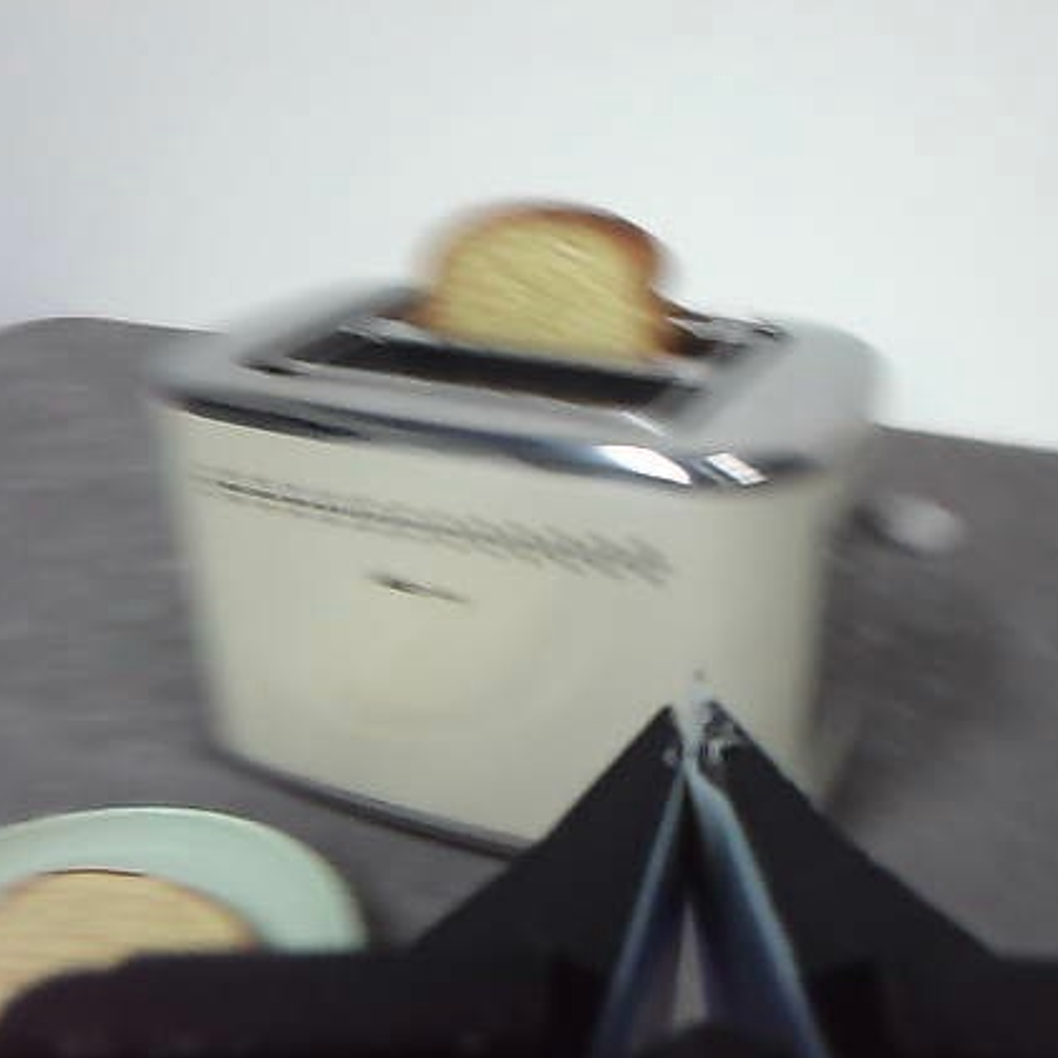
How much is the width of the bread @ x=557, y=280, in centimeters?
5.2 centimeters
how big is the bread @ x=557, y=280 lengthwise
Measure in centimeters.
8.5 centimeters
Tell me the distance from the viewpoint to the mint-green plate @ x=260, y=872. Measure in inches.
15.7 inches
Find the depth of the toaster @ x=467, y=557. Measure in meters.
0.361 meters
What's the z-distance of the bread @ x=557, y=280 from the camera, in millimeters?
412 millimeters
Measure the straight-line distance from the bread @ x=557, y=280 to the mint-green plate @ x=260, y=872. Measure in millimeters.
234 millimeters
